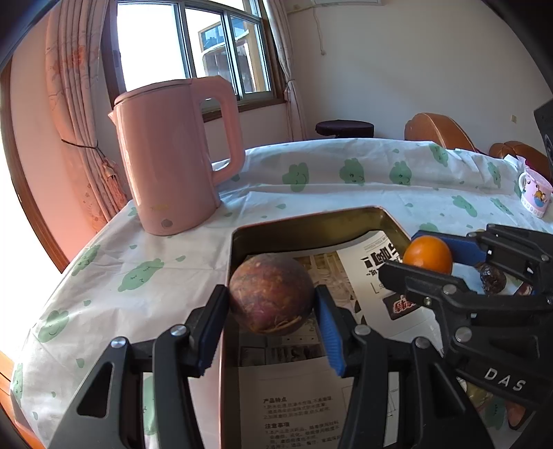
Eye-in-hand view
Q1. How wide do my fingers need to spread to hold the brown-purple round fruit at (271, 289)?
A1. 44 millimetres

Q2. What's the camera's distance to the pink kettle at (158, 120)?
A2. 207 millimetres

